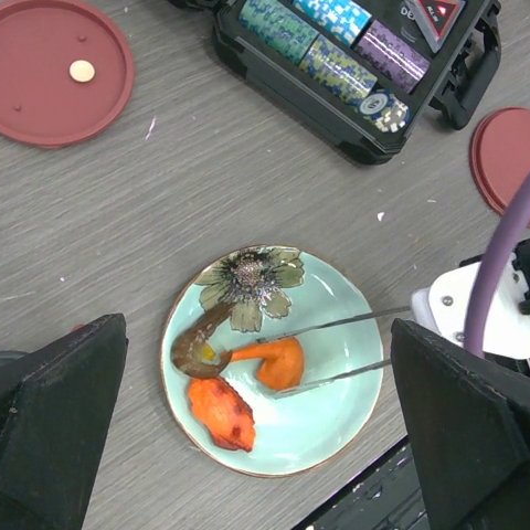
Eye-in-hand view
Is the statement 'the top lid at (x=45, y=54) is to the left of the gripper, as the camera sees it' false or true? true
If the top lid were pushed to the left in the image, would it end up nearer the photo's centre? no
